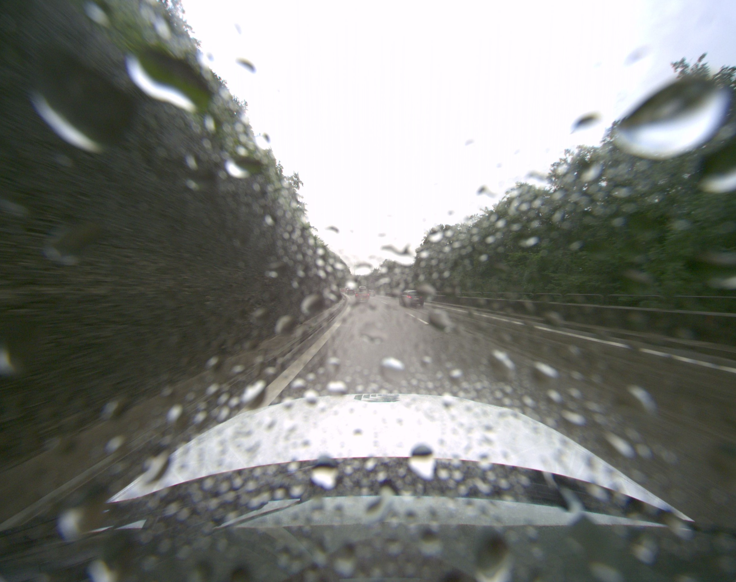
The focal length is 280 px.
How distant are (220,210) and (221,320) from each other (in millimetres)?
3224

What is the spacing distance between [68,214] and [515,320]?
45.4 feet

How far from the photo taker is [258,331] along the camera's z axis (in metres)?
7.41

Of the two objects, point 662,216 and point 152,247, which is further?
point 662,216

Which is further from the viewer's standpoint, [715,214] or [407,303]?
[407,303]

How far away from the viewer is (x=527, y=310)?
13934mm

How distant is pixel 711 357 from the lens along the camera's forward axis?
566 centimetres

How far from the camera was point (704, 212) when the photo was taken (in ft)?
34.1

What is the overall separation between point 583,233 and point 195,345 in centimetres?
3708

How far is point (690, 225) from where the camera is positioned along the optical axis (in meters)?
11.0

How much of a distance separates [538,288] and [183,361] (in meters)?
25.8

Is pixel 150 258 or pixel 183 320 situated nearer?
pixel 150 258

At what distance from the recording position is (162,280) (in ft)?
14.8

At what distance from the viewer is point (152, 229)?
14.8 ft

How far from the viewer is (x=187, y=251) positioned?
17.8 feet

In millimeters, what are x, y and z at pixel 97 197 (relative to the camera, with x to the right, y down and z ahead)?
(-3594, -1230, 3729)

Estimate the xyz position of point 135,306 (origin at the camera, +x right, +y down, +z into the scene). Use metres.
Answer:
(-3.19, 0.20, 3.85)

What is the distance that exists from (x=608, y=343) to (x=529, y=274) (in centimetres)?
2041

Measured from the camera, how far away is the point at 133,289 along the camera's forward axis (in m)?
3.91

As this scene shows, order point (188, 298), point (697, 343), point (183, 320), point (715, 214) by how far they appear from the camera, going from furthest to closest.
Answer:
1. point (715, 214)
2. point (697, 343)
3. point (188, 298)
4. point (183, 320)

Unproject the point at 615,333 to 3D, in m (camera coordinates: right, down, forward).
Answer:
(7.47, 1.25, 8.16)

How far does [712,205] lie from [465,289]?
29.2 meters

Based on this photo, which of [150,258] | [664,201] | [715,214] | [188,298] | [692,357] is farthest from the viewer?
[664,201]
